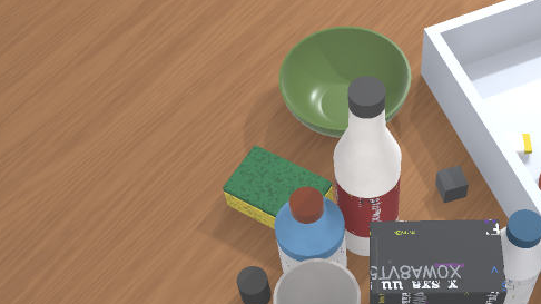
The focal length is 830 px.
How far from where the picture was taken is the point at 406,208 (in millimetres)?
860

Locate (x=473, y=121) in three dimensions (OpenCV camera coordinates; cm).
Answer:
(20.8, -3.1, 84.4)

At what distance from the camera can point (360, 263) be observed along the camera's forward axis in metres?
0.83

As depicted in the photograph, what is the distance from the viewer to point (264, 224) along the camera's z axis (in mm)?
867

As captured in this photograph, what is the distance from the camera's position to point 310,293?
769 millimetres

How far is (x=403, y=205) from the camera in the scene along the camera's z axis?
0.86m

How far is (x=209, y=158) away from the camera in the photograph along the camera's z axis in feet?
3.02

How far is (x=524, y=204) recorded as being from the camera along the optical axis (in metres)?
0.79

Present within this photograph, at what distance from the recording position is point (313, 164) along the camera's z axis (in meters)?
0.90

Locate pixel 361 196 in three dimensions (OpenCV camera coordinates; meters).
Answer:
(0.081, 0.040, 0.739)

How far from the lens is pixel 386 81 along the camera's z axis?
3.068 ft
